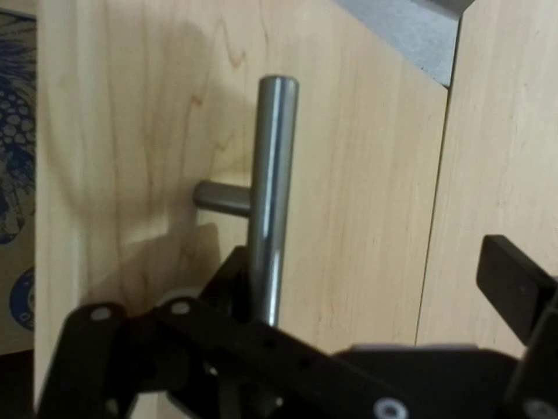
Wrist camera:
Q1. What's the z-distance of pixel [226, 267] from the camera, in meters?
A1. Around 0.13 m.

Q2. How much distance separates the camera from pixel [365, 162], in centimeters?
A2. Pixel [365, 162] sits about 35 cm away.

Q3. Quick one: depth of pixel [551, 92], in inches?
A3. 20 in.

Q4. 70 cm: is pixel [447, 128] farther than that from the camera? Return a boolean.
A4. false

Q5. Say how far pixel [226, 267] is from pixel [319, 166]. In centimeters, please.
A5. They're about 20 cm apart.

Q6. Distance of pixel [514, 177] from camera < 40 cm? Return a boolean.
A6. false

